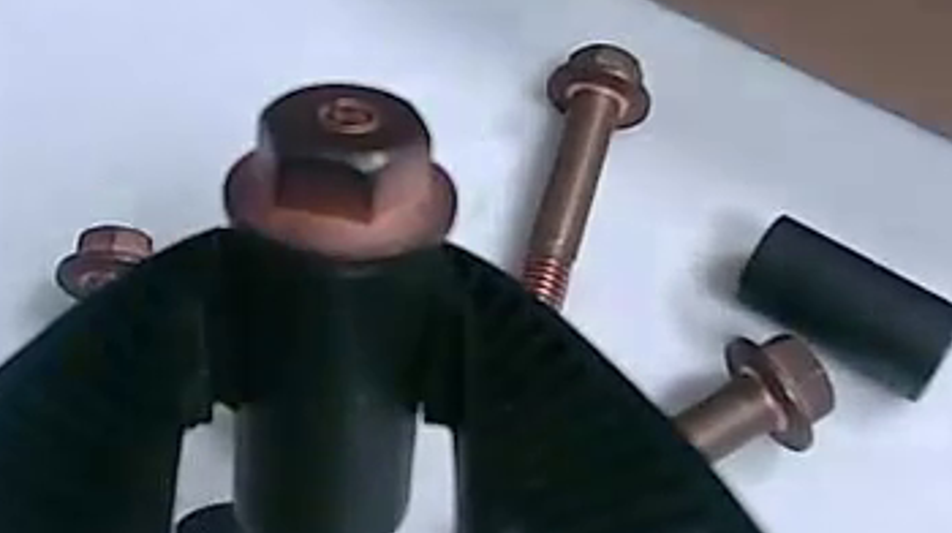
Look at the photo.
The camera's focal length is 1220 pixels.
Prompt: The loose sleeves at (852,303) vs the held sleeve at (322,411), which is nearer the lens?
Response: held sleeve

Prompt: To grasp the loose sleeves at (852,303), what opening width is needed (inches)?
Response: 0.6

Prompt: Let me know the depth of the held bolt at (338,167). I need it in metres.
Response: 0.110

